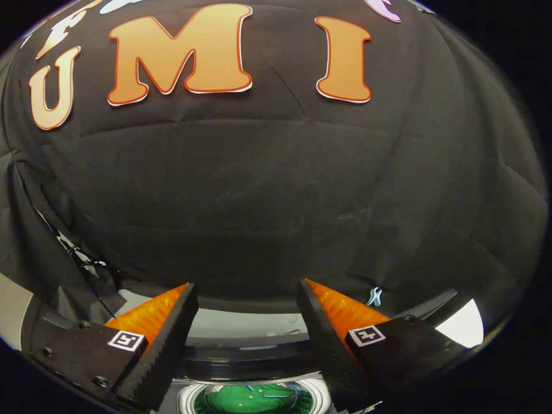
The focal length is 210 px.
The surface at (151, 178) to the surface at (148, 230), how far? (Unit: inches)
9.4 inches.

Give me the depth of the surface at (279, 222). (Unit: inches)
25.0 inches.

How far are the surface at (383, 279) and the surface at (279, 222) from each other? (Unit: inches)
28.2 inches.

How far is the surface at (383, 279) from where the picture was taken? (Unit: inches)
36.0 inches.

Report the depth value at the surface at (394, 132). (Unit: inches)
20.4 inches.

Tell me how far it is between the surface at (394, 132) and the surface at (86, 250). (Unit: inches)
56.3 inches.

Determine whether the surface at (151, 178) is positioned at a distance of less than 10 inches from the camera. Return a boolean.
False

